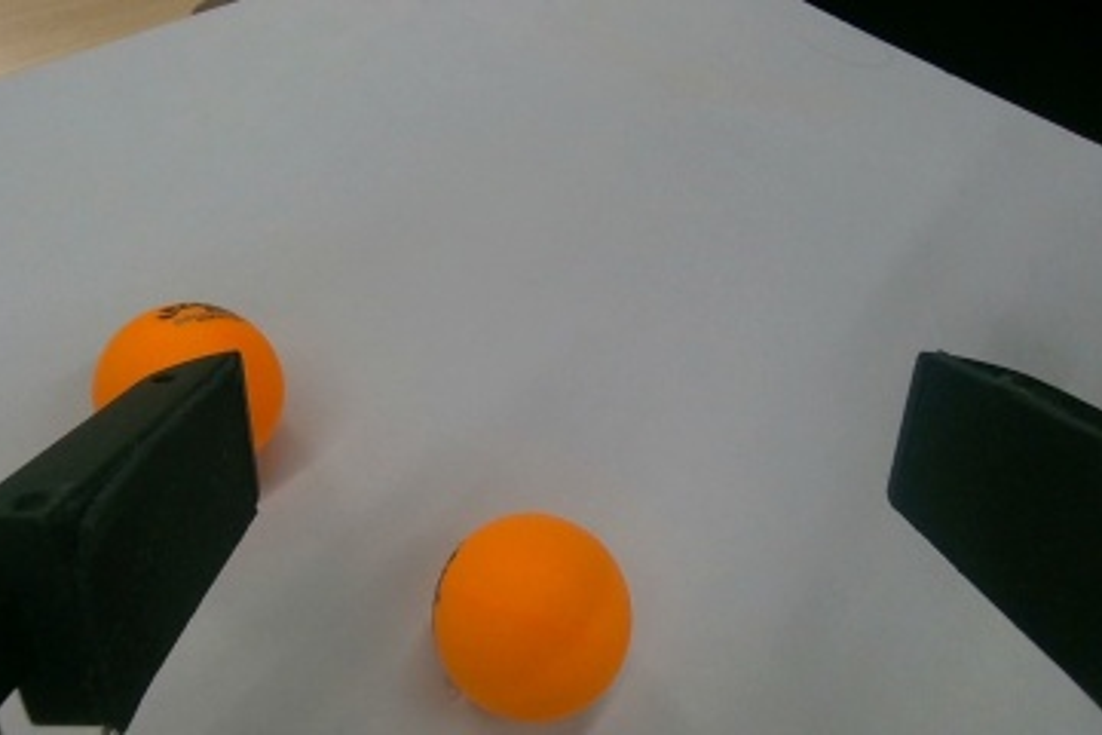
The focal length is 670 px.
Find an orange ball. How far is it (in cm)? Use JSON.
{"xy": [531, 595], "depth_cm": 12.3}
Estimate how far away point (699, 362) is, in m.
0.21
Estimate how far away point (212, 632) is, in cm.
14.3
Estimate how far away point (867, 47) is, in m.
0.35
